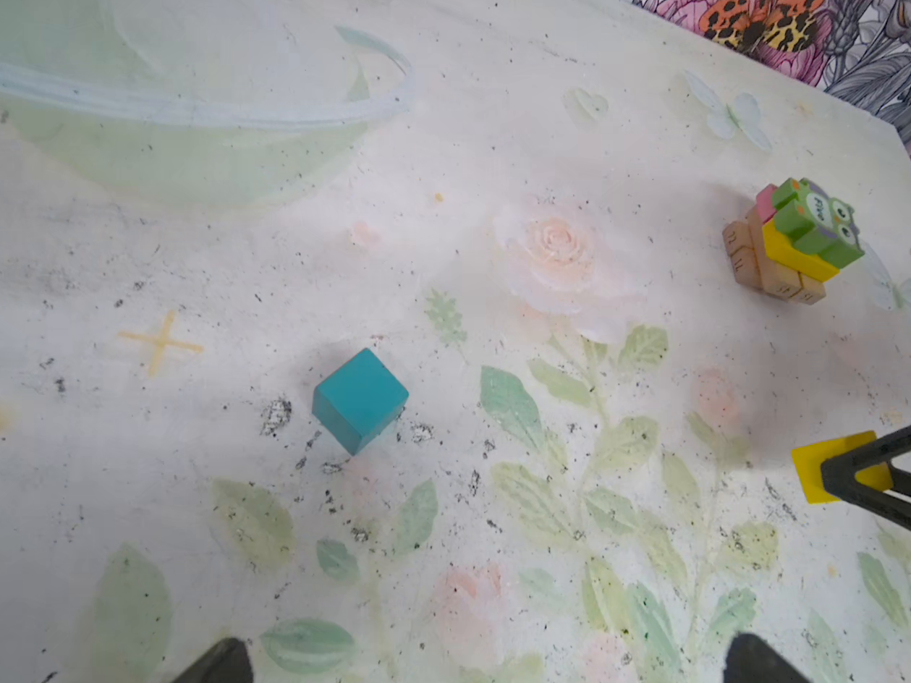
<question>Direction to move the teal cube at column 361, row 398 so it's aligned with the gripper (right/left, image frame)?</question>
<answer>Right</answer>
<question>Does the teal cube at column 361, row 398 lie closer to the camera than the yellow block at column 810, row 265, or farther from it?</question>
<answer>Closer</answer>
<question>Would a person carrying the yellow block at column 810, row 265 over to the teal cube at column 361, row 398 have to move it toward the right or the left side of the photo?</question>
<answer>Left</answer>
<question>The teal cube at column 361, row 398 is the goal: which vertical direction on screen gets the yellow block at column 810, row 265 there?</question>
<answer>Down</answer>
